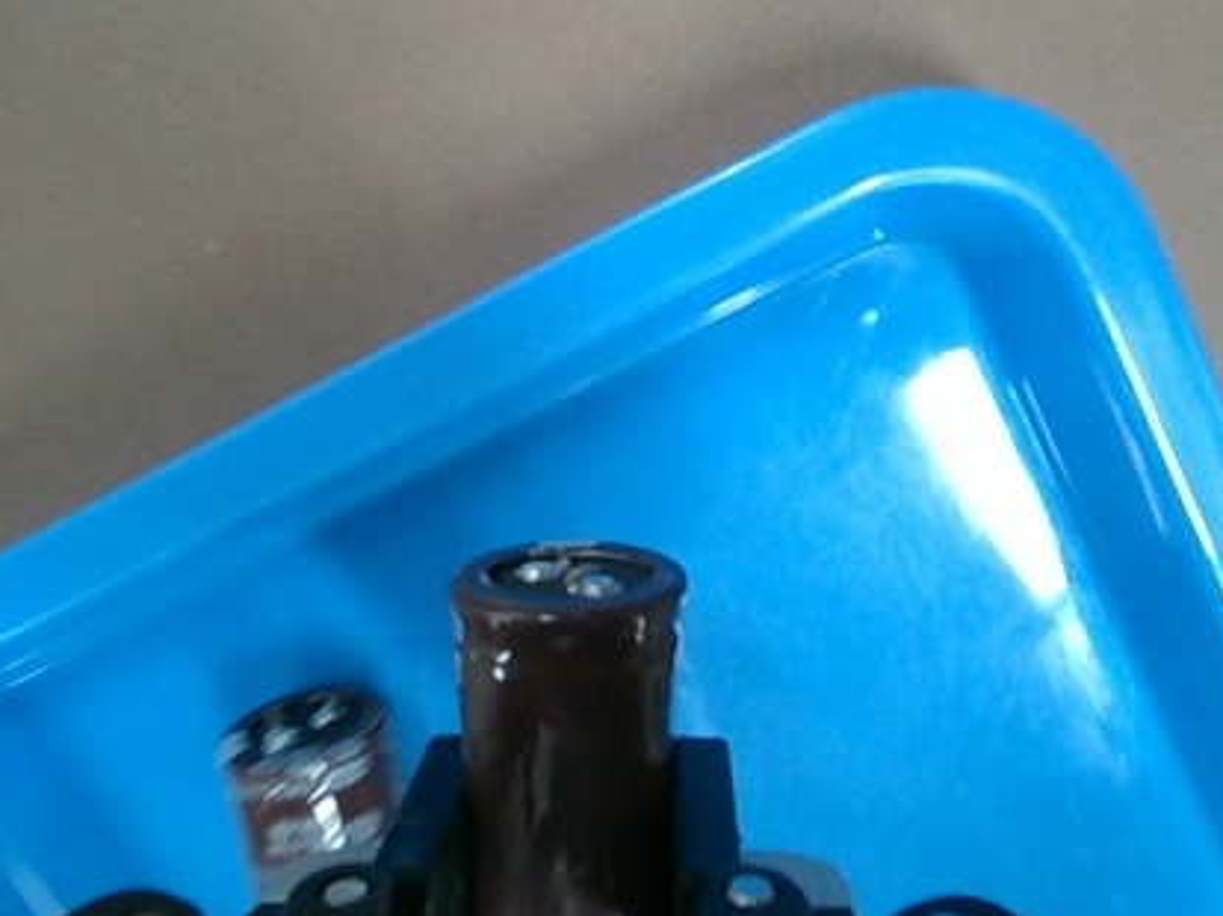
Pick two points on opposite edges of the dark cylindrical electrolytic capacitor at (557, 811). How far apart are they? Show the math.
Physical size ≈ 2.5 cm
Edge pixels: (471, 811), (672, 811)
Apparent size = 672 − 471 = 201 px
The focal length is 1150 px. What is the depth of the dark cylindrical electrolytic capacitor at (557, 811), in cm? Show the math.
Depth = focal length × physical size ÷ apparent size = 1150 × 2.5 ÷ 201 = 14.3 cm
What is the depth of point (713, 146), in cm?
19.7
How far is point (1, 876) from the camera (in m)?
0.23
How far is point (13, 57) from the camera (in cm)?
19.5
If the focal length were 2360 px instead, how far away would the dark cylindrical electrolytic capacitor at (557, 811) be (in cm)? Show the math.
Depth = focal length × physical size ÷ apparent size = 2360 × 2.5 ÷ 201 = 29.4 cm
